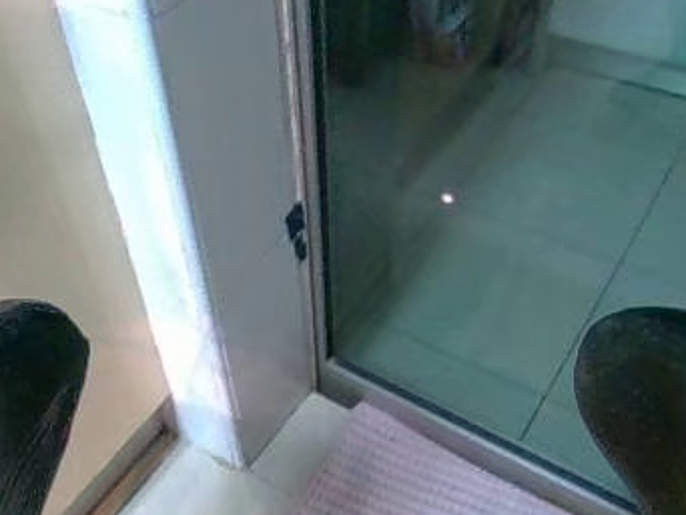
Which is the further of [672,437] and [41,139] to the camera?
[41,139]

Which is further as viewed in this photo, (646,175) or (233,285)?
(646,175)

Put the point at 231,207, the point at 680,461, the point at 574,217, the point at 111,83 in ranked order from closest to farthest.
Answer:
the point at 680,461 < the point at 111,83 < the point at 231,207 < the point at 574,217

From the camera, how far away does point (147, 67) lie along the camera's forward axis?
534 millimetres

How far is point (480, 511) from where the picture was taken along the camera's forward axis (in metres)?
0.858

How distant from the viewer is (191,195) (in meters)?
0.628

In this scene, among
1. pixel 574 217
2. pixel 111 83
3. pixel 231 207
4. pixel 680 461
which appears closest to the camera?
pixel 680 461

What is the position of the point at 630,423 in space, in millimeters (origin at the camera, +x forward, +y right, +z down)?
(95, 32, 19)

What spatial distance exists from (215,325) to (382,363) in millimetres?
257

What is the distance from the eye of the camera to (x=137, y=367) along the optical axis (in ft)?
2.630

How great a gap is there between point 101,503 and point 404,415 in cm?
34.6

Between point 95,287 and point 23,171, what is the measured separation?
6.10 inches

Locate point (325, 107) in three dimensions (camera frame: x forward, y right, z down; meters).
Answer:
(0.745, -0.016, -0.136)

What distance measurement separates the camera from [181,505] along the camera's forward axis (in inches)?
34.38

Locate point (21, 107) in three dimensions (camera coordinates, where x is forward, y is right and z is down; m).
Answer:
(0.546, -0.222, -0.104)

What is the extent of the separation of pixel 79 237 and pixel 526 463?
0.512m

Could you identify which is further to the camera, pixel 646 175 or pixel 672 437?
pixel 646 175

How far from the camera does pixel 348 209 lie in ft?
2.694

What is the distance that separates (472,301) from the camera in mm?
829

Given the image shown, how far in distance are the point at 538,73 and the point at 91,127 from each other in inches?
16.98

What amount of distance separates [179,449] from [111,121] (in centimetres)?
46.0

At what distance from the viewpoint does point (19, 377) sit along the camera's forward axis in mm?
81

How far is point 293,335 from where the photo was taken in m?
0.873
